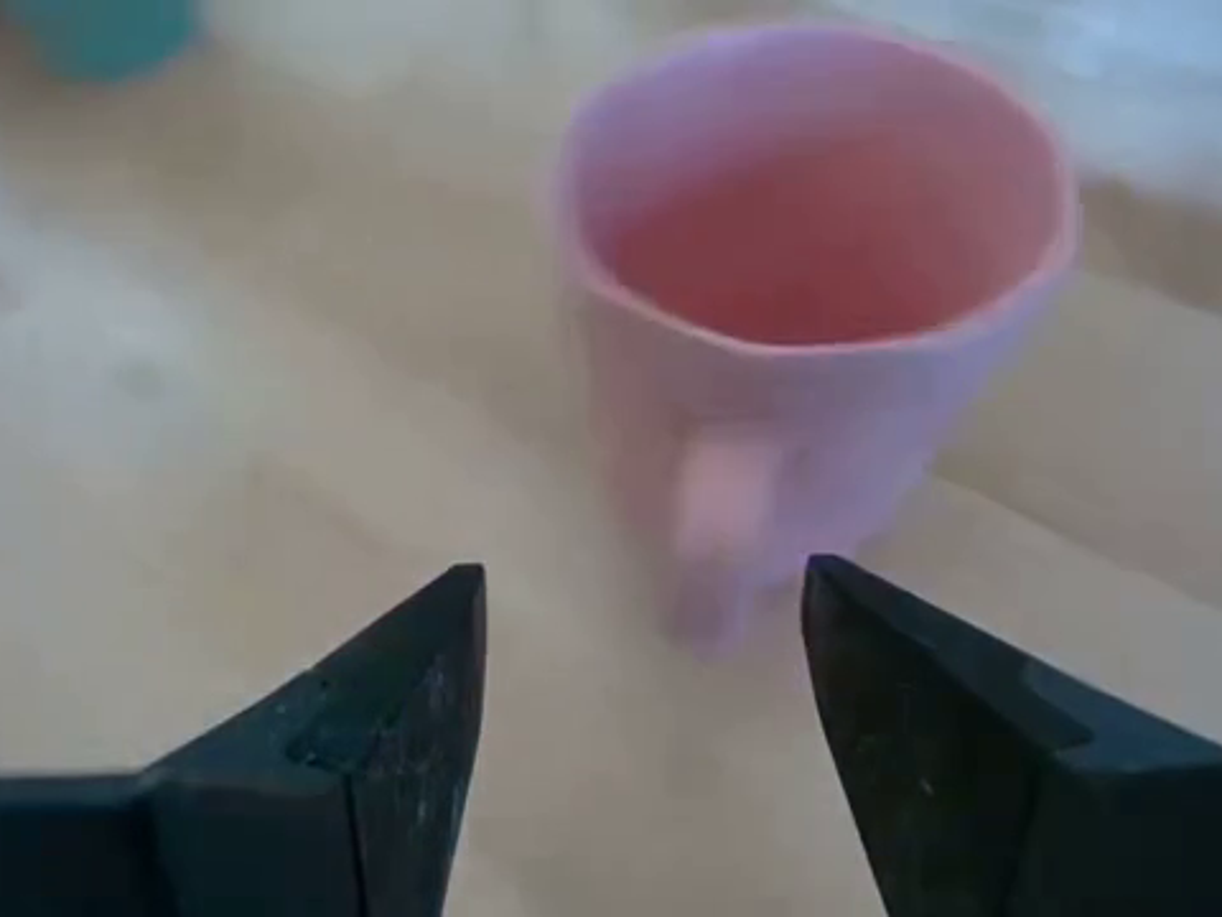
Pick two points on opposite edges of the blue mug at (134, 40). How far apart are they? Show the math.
True span: about 7.1 cm
Opposite edges: (34, 40), (189, 40)
Apparent span = 189 - 34 = 155 px
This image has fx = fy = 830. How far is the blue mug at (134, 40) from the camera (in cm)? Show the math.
Depth = focal length * true span / apparent span = 830 * 7.1 / 155 = 38.0 cm
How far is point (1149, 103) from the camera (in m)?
0.29
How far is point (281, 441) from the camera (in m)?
0.24
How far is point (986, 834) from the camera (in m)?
0.07
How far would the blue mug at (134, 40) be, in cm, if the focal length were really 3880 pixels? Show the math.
Depth = focal length * true span / apparent span = 3880 * 7.1 / 155 = 177.7 cm
